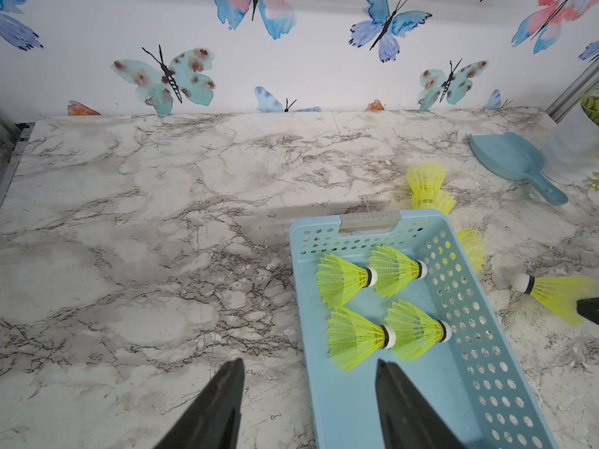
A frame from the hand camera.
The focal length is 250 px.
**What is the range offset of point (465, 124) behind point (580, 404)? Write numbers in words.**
Twenty-six centimetres

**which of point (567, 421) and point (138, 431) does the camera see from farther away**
Point (567, 421)

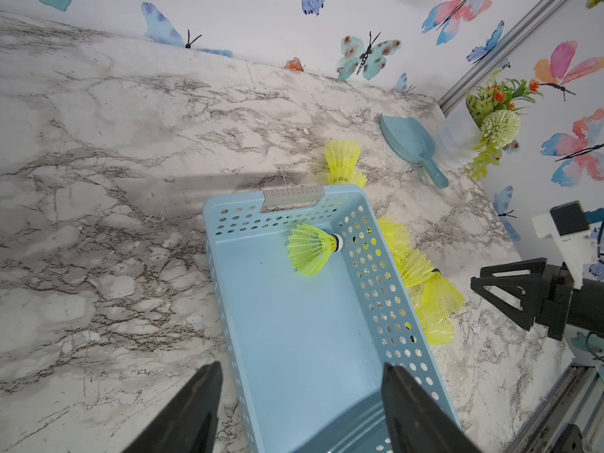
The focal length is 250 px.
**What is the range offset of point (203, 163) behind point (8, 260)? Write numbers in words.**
Twelve centimetres

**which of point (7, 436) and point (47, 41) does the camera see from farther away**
Point (47, 41)

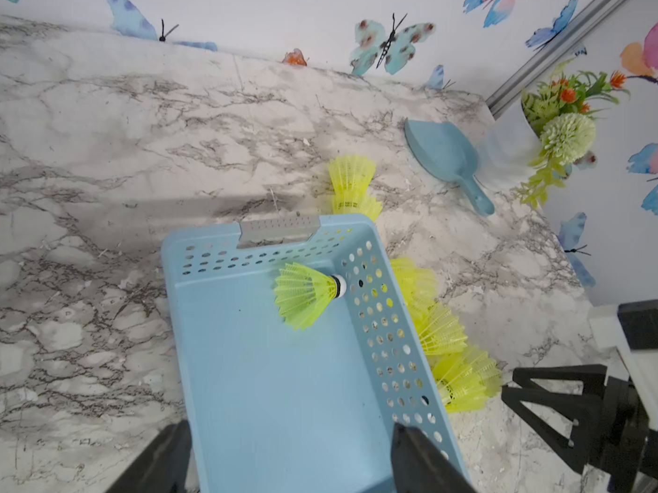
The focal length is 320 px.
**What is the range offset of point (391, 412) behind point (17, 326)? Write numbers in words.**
Eleven centimetres

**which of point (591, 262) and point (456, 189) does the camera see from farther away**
Point (591, 262)

